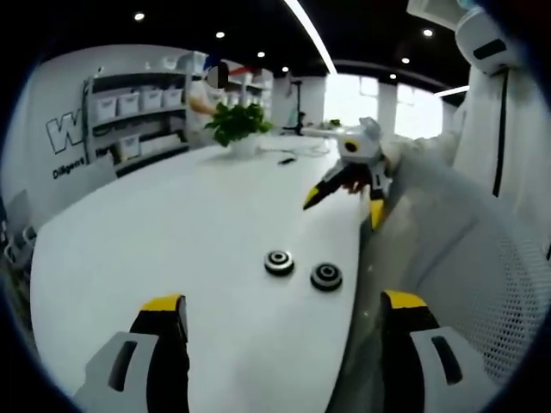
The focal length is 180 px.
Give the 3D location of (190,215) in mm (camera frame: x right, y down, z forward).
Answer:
(-215, 10, 401)

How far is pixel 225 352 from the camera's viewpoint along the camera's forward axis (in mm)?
148

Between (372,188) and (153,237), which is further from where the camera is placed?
(153,237)

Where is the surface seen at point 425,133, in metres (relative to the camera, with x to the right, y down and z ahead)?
(3.790, -2.027, 3.351)

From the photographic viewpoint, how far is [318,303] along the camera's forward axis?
21.2cm

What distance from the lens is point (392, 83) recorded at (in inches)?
126.47

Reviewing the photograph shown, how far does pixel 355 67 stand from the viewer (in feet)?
11.066

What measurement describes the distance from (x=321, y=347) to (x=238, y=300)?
0.120m

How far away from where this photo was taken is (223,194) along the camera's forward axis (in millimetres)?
507

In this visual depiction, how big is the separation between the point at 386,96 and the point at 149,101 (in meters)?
4.982

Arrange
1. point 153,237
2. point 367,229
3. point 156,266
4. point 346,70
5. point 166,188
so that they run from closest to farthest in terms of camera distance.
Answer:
point 156,266 < point 153,237 < point 367,229 < point 166,188 < point 346,70

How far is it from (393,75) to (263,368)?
217.47 inches

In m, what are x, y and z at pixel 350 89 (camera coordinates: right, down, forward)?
(1.803, -3.121, 3.709)

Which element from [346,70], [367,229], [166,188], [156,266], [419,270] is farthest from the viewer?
[346,70]

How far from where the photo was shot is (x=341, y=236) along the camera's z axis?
34.0 cm

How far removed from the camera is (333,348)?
15.4 centimetres

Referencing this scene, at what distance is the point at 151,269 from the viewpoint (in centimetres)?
24.1

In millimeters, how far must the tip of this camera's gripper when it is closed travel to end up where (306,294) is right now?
126

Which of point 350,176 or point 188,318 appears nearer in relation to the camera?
point 188,318

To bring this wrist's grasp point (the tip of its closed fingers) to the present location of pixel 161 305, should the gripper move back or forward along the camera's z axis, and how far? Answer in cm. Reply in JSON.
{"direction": "back", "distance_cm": 3.9}

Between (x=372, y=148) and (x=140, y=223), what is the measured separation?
532mm

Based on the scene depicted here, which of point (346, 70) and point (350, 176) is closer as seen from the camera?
point (350, 176)

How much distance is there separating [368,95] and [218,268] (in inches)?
200.61

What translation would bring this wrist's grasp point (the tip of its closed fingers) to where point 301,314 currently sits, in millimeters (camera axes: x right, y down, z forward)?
(22, 68, 83)

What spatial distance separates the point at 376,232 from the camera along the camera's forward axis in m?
0.335

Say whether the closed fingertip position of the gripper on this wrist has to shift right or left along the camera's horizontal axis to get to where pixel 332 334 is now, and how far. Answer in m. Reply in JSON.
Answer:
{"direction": "right", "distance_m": 0.057}

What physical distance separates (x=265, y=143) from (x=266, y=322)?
1347 millimetres
